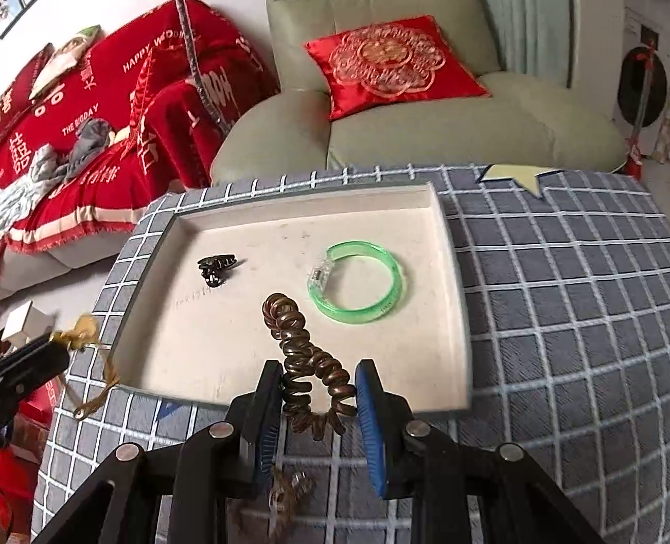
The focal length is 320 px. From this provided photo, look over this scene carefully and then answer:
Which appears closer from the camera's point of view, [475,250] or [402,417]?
[402,417]

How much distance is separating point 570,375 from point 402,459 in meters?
0.196

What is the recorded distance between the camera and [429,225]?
0.950 ft

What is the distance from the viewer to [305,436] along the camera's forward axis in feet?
0.640

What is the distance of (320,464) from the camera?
0.594 feet

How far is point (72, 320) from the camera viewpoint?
3.619ft

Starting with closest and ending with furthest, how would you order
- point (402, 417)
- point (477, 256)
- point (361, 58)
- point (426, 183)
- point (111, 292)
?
point (402, 417) → point (477, 256) → point (426, 183) → point (111, 292) → point (361, 58)

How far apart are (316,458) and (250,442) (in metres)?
0.139

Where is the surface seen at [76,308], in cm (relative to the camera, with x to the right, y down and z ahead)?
(-123.8, 15.5, 114.1)

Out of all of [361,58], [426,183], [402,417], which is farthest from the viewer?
[361,58]

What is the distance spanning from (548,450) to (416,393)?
109 mm

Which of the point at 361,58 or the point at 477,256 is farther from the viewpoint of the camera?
the point at 361,58

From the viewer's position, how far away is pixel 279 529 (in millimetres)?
153

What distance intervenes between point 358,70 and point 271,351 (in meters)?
0.737

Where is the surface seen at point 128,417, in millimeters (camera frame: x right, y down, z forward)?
(-186, 131, 220)

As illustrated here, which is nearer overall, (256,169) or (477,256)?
(477,256)

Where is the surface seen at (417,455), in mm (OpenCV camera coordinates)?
(22, 47, 71)

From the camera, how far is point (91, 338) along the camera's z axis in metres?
0.129

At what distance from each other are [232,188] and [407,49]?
64.8cm

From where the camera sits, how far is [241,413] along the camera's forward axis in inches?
3.38

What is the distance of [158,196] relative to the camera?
2.539 feet

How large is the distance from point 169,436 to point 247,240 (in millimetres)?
208

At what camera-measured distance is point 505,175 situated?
32.5cm
